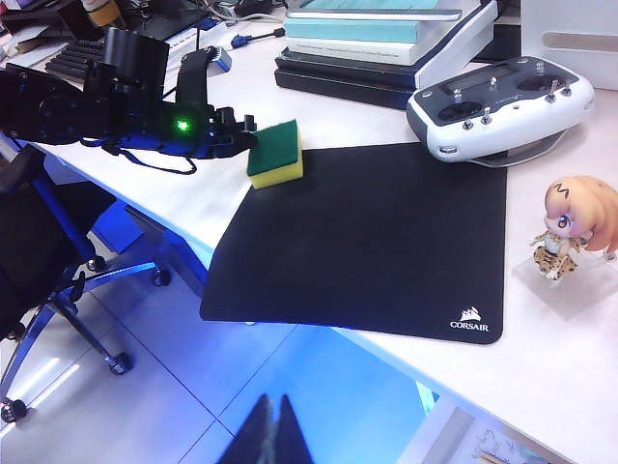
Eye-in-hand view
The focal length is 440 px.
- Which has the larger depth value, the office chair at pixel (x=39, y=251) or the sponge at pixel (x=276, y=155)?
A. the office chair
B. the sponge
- A
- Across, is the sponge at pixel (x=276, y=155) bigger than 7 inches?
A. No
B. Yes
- A
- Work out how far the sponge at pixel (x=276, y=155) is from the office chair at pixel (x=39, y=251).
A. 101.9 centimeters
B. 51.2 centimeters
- A
